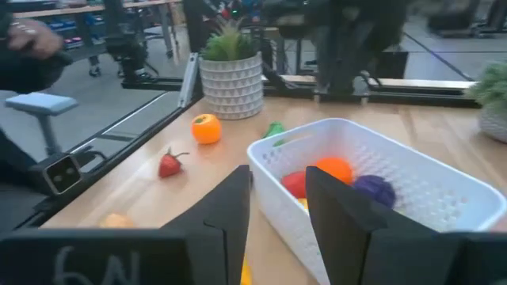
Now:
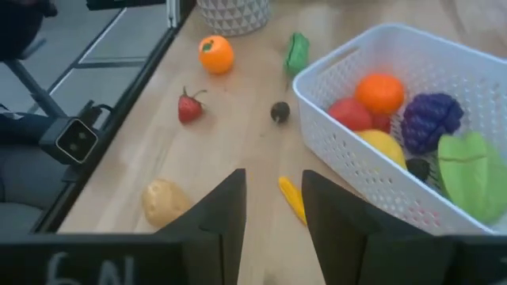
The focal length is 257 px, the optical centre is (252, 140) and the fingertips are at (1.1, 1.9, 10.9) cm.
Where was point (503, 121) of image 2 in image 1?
[428, 205]
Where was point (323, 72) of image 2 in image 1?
[279, 146]
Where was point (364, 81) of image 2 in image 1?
[320, 162]
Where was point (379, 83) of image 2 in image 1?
[331, 164]
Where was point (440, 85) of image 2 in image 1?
[379, 171]
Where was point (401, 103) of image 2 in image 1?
[349, 182]
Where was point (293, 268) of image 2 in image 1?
out of view
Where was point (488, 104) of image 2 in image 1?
[414, 189]
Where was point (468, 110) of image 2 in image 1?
[402, 194]
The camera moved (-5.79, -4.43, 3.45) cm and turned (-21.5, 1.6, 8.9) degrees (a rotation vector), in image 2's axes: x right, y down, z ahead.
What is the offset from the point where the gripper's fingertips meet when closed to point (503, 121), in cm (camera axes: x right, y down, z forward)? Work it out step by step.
In image 1: (428, 205)
Lens distortion: small
Without the rotation = (428, 205) rotated by (21.5, -1.6, -8.9) degrees = (417, 80)
Disparity in x = 417 - 503 = -86 px
Pixels from centre = 417 - 252 = 165 px
Depth = (focal length * move right - pixels from centre * move ahead) / disparity = (257 * (-5.79) - 165 * 3.45) / (-86) = (-1488.03 - 569.25) / (-86) = -2057.28 / (-86) = 23.9 cm
Right of the camera: about 23.6 cm
Down from the camera: about -1.8 cm
From the fingertips = (right, down, depth) - fingertips = (23.6, -1.8, 23.9) - (1.1, 1.9, 10.9) = (22.5, -3.7, 13.0) cm
Between the fingers? no
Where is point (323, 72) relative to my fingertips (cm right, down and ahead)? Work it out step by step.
In image 1: (279, 146)
Lens distortion: small
Without the rotation = (279, 146) rotated by (21.5, -1.6, -8.9) degrees = (266, 42)
Disparity in x = 266 - 323 = -57 px
Pixels from centre = 266 - 252 = 14 px
Depth = (focal length * move right - pixels from centre * move ahead) / disparity = (257 * (-5.79) - 14 * 3.45) / (-57) = (-1488.03 - 48.3) / (-57) = -1536.33 / (-57) = 27.0 cm
Right of the camera = (x - centre x) * depth / focal length = (323 - 252) * 27.0 / 257 = 7.5 cm
Down from the camera = (y - centre y) * depth / focal length = (72 - 140) * 27.0 / 257 = -7.1 cm
From the fingertips = (right, down, depth) - fingertips = (7.5, -7.1, 27.0) - (1.1, 1.9, 10.9) = (6.4, -9.0, 16.1) cm
Between the fingers? no
